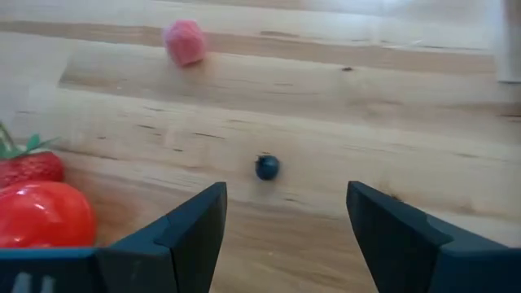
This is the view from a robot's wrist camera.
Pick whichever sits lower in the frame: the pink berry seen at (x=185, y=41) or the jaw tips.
the jaw tips
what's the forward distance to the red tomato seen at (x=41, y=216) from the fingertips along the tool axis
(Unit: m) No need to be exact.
0.01
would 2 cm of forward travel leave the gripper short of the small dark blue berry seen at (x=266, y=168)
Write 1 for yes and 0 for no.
1
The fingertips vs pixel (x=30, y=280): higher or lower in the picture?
higher
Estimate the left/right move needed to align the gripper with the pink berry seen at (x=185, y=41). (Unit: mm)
left by 63
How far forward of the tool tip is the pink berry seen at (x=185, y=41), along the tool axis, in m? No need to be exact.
0.09
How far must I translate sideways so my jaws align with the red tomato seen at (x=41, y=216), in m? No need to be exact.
left by 0.12
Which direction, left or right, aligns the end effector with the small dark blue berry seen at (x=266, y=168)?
left
